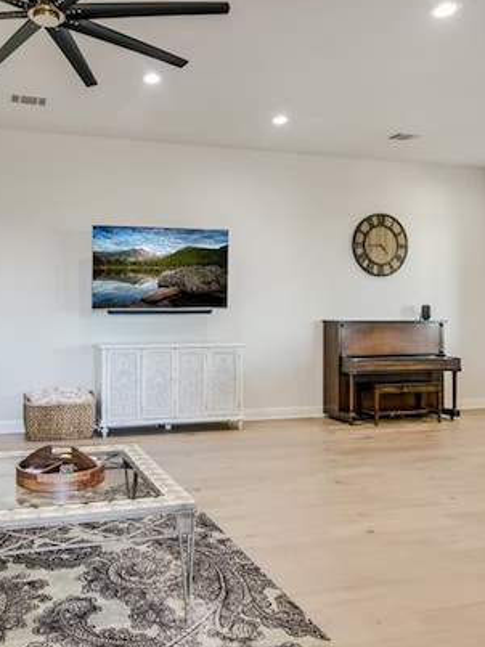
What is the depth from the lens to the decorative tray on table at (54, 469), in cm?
240.8
